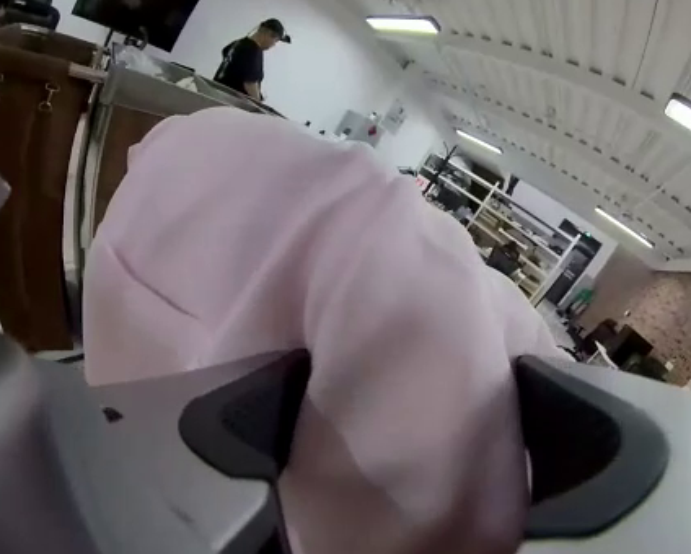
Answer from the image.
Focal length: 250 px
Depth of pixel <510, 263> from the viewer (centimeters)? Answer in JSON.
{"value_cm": 315.6}
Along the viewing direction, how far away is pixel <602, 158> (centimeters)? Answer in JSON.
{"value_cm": 185.0}
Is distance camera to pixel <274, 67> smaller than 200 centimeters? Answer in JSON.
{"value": false}
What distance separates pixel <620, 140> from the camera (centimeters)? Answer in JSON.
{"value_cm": 132.1}
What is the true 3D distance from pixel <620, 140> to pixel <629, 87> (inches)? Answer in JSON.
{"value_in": 38.5}
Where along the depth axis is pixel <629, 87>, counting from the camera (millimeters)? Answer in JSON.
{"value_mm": 710}
